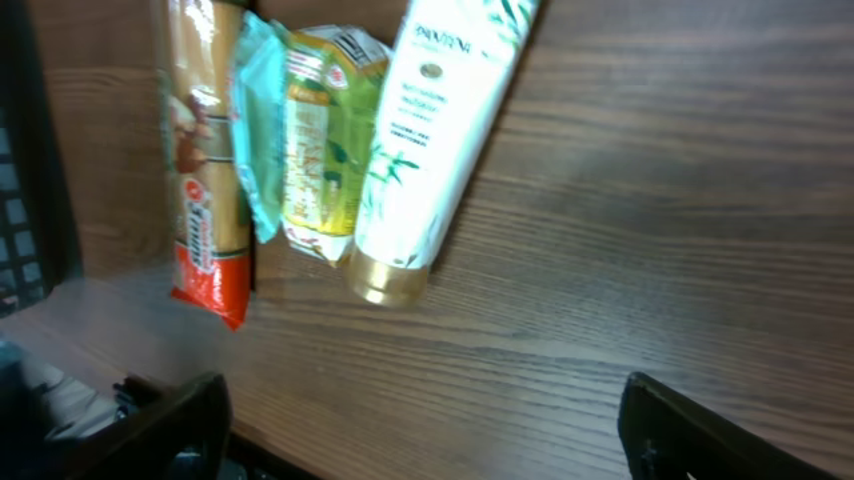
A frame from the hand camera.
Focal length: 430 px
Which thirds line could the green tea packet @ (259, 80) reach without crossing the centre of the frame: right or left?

left

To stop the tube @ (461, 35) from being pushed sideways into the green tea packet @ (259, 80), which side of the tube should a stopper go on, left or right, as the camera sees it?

left

